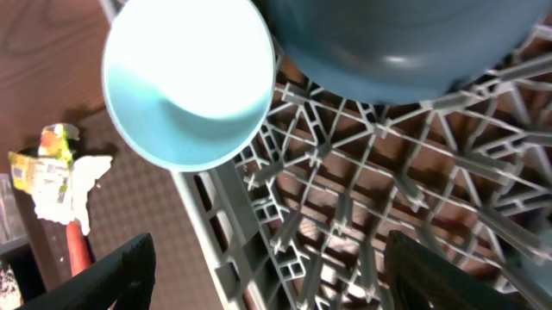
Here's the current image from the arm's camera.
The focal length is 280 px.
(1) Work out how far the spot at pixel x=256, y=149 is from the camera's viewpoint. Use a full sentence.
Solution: From the lens, the spot at pixel x=256, y=149 is about 29.6 cm away.
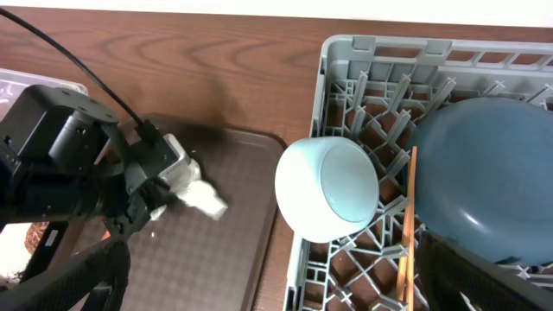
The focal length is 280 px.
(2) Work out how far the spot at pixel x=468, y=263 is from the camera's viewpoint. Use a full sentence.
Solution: From the lens, the spot at pixel x=468, y=263 is about 6.6 cm away.
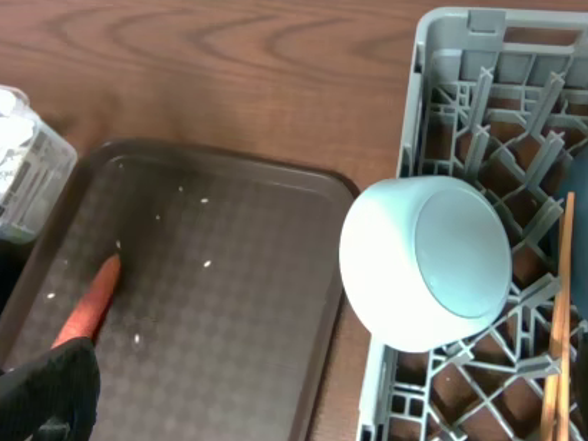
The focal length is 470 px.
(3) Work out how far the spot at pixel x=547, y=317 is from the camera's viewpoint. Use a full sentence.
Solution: From the lens, the spot at pixel x=547, y=317 is about 35.2 cm away.
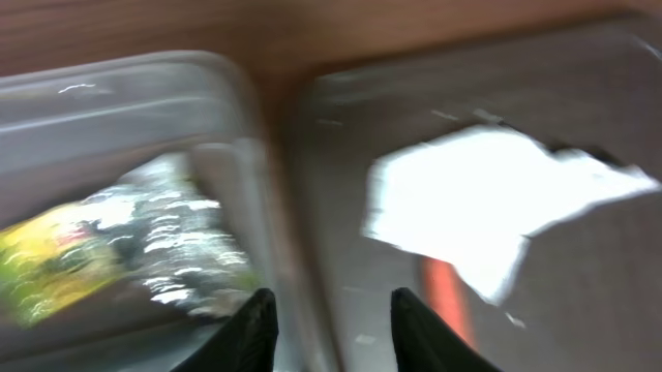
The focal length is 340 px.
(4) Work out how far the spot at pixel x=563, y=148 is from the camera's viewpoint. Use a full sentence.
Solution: From the lens, the spot at pixel x=563, y=148 is about 23.3 cm away.
